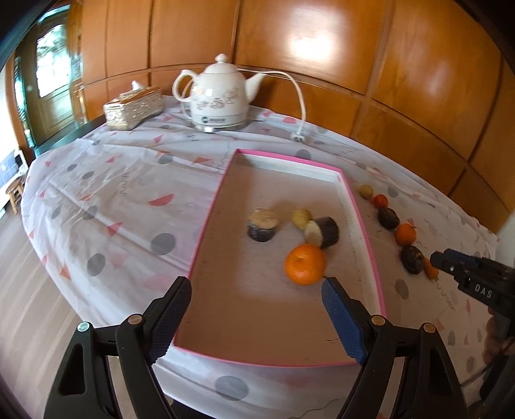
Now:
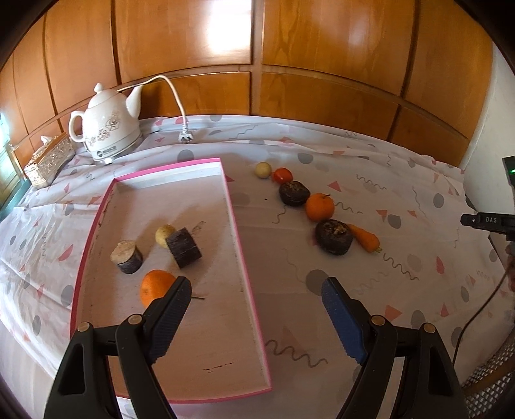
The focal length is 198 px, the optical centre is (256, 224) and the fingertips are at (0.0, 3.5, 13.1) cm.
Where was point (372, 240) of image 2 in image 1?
[434, 270]
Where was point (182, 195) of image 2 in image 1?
[303, 188]
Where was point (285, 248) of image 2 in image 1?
[383, 257]
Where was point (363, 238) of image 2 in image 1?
[429, 267]
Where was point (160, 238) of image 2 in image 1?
[301, 219]
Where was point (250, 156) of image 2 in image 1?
[354, 176]
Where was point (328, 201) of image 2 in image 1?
[414, 232]
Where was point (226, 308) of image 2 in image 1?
[349, 291]
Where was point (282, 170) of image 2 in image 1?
[382, 196]
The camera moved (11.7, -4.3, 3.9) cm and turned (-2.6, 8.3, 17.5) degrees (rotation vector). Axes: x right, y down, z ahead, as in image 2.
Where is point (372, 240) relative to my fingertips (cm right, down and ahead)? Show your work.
In image 1: (434, 270)
Lens distortion: too large to triangulate
Depth by eye ≈ 22.1 cm
Right of the camera ≈ 14.9 cm
Down from the camera ≈ 2.1 cm
From the fingertips = (right, down, depth) − fingertips = (14.9, 2.1, 22.1) − (0.0, 3.5, 13.1) = (14.9, -1.4, 9.0) cm
Would the fingertips close on that exact spot? no
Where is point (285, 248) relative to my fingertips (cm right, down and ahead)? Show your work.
In image 1: (383, 257)
Lens distortion: too large to triangulate
Depth by eye ≈ 22.5 cm
Right of the camera = (x − centre x) × depth / focal length = (285 − 256) × 22.5 / 198 = 3.3 cm
Down from the camera = (y − centre y) × depth / focal length = (248 − 224) × 22.5 / 198 = 2.7 cm
From the fingertips = (right, down, depth) − fingertips = (3.3, 2.7, 22.5) − (0.0, 3.5, 13.1) = (3.3, -0.8, 9.4) cm
Would the fingertips close on that exact spot? no
